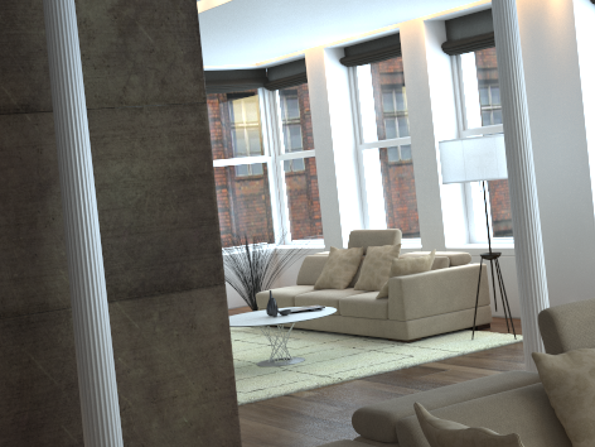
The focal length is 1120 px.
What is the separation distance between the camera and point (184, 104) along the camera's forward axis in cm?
608

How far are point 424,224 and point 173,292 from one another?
19.7 ft

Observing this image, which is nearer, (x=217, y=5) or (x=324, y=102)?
(x=217, y=5)

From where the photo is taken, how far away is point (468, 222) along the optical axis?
11577 millimetres

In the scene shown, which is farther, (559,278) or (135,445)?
(559,278)

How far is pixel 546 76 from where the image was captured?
9958 mm

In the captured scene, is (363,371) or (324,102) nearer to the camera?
(363,371)

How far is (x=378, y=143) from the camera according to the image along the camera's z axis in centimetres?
1272

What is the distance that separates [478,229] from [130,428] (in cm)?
629

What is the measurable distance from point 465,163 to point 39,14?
4485mm

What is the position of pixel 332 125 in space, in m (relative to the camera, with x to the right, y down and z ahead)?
(0.40, -1.13, 12.92)

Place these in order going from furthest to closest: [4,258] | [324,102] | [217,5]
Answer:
[324,102] > [217,5] > [4,258]

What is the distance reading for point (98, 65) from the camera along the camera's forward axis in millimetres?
5816

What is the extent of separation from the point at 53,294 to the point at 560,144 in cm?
564

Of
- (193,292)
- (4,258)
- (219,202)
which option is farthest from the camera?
(219,202)

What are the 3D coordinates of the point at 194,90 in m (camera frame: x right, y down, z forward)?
(-0.56, -0.73, 6.11)

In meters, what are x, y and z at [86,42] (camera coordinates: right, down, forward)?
(-1.10, -0.94, 5.78)

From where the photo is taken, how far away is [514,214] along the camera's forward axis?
23.1ft

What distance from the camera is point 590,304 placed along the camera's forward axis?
443 centimetres

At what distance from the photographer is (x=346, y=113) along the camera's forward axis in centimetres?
1303

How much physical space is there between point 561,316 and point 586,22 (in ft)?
19.5

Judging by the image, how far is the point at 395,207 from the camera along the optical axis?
41.4 feet

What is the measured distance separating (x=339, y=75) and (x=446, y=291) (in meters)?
3.93
